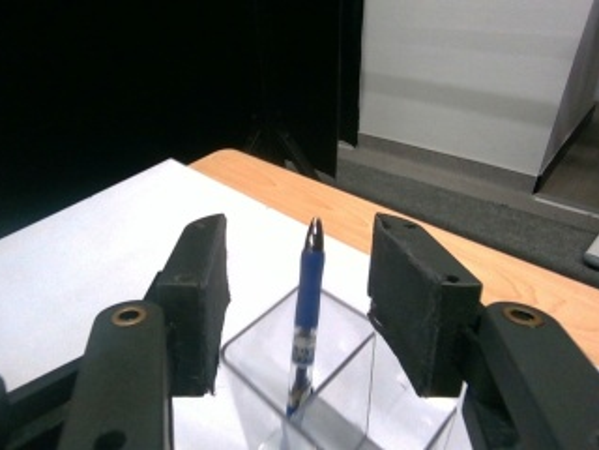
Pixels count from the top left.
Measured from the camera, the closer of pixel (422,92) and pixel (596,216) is pixel (596,216).
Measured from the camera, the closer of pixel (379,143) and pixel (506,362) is pixel (506,362).
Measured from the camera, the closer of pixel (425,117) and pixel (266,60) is pixel (266,60).
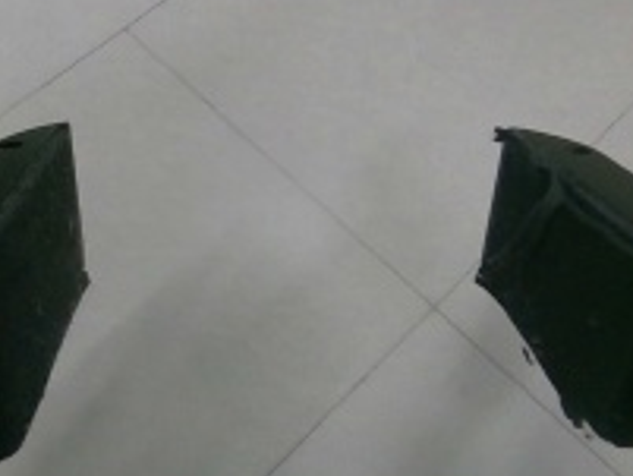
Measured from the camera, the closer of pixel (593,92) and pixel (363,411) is pixel (363,411).
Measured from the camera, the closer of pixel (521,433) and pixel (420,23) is pixel (521,433).
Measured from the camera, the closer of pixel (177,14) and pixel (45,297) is pixel (45,297).
